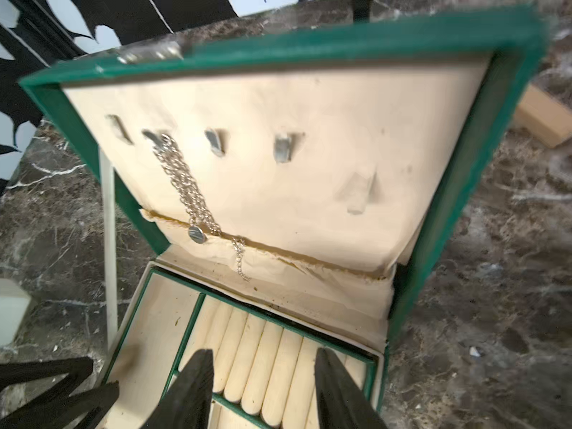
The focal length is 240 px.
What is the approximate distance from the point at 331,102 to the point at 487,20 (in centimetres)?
4.4

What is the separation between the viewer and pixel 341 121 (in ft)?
0.329

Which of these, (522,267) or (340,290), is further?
(522,267)

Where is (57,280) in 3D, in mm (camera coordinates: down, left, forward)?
(93, 349, 327)

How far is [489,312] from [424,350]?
0.202ft

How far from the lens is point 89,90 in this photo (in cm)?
13.3

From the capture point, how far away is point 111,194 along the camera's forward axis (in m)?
0.181

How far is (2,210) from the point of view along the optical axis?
1.363 feet

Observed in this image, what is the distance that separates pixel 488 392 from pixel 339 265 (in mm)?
160

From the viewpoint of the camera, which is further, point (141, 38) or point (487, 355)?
point (141, 38)

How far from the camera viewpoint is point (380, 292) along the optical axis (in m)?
0.160

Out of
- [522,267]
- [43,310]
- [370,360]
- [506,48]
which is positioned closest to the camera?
[506,48]

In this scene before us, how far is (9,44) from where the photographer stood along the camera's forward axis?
0.453 metres

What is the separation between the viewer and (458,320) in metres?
0.222

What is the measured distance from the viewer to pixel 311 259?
171mm

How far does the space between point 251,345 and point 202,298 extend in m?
0.059

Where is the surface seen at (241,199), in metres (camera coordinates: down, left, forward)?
(-0.009, 0.030, 0.154)
